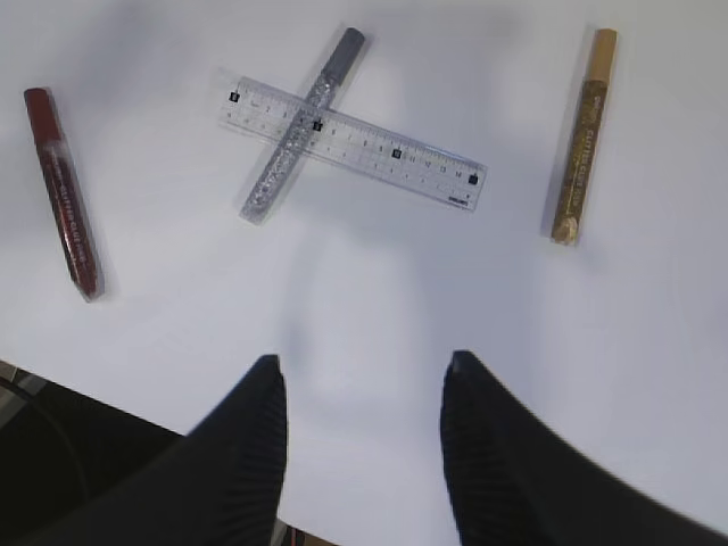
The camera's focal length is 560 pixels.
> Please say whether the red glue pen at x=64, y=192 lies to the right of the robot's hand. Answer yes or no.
No.
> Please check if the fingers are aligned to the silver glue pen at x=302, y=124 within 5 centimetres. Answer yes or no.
Yes.
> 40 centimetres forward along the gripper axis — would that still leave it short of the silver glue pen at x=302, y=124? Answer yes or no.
No.
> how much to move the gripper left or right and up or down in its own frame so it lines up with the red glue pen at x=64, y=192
Left: 17.1 centimetres; down: 3.2 centimetres.
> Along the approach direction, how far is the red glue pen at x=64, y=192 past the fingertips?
Around 22.1 centimetres.
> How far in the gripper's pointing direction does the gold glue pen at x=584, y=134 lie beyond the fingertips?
Around 23.0 centimetres.
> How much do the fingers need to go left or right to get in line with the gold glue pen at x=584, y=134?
Right: 13.7 centimetres.
